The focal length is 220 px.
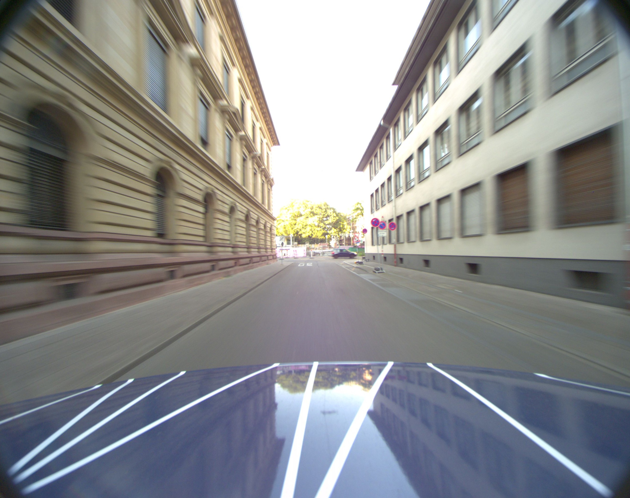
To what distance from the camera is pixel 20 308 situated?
12.2 ft

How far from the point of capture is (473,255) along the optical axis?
8658 mm

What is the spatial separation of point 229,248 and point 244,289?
15.7 ft

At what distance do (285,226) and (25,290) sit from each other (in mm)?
73359

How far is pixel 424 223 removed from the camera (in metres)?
12.8

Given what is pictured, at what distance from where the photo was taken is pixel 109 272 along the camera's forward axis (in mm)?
5307

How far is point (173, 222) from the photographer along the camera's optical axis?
8.48 metres

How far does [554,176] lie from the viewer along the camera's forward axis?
5759 mm

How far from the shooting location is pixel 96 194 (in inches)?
210

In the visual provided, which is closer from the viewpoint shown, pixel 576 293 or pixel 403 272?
pixel 576 293

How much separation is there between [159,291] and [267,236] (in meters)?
18.2

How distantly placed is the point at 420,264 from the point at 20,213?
14911 mm

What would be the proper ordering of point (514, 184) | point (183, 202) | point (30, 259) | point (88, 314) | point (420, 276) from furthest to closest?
point (420, 276) → point (183, 202) → point (514, 184) → point (88, 314) → point (30, 259)

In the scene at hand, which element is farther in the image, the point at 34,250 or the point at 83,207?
the point at 83,207

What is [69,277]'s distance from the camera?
446cm

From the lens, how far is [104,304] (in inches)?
205

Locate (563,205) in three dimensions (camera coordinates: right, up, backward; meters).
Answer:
(6.32, 1.18, -5.65)

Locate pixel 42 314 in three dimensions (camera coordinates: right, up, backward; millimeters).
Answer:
(-5070, -1168, -4103)

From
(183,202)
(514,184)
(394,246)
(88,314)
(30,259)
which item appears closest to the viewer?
(30,259)

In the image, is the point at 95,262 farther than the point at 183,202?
No

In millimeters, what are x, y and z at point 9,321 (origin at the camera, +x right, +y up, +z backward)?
(-5078, -1160, -3658)

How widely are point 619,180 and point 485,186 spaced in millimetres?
3584

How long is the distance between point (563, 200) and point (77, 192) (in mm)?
11906
